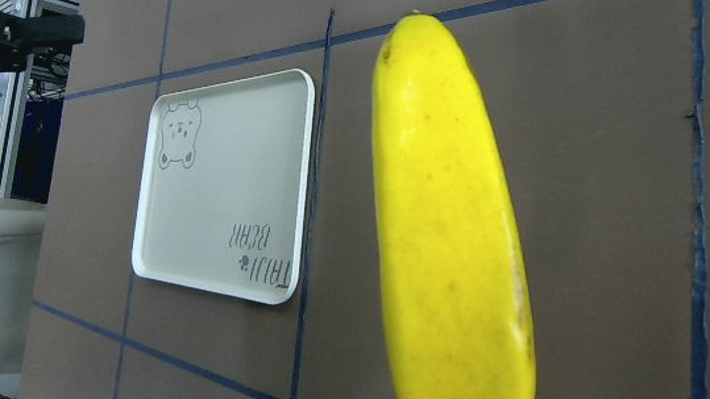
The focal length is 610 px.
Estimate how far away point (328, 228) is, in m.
0.647
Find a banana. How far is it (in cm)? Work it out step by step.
Pixel: (457, 316)
Edge pixels: (379, 236), (515, 226)
Apparent size = √((515 − 379)² + (236 − 226)²) = 136 px
Actual size ≈ 3.4 cm
Distance from the camera = focal length × actual size / apparent size = 610 × 3.4 / 136 = 15.2 cm
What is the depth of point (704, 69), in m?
0.422
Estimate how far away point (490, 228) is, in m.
0.146
